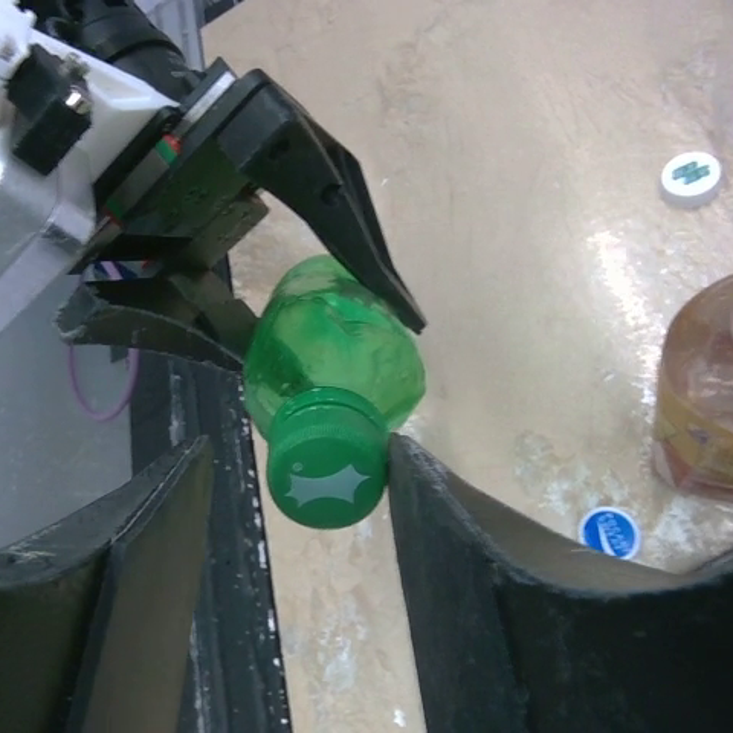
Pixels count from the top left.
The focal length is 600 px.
- Which way should the gripper drift, right or left, to steer clear of the amber-brown plastic bottle at column 715, row 431?
(1) left (2) right
- (1)
- If the arm drove the camera straight at either of the green bottle at column 336, row 374 or the white cap at column 692, row 176 at the same speed, which would leave less time to stop before impact?
(1) the white cap (2) the green bottle
- (2)
- Splitting the picture with one vertical line so the green bottle at column 336, row 374 and the amber-brown plastic bottle at column 715, row 431 land on different sides, which side gets the green bottle at column 336, row 374: left or right?
(1) left (2) right
- (1)
- Pulled directly away from the camera, would the white cap at column 692, row 176 lead the way ahead of the green bottle at column 336, row 374?
(1) no (2) yes
- (2)
- Looking from the camera, where would a wedge on the white cap at column 692, row 176 stop it from drifting sideways into the green bottle at column 336, row 374, right or left?
(1) right (2) left
- (2)
- Would moving the gripper left in the camera's view bring it closer to the white cap at column 692, row 176?
(1) no (2) yes
- (1)
